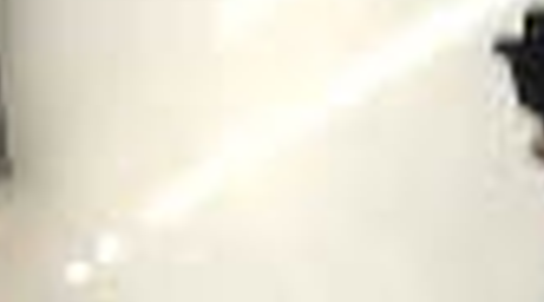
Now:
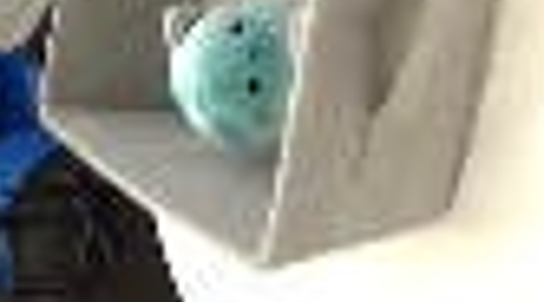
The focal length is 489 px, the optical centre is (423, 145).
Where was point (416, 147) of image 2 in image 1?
out of view
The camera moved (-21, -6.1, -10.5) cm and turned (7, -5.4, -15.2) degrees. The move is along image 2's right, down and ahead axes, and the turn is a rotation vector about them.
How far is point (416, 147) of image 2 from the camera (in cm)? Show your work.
Same point in image 1: out of view, so can't triangulate
Depth ≈ 26.8 cm
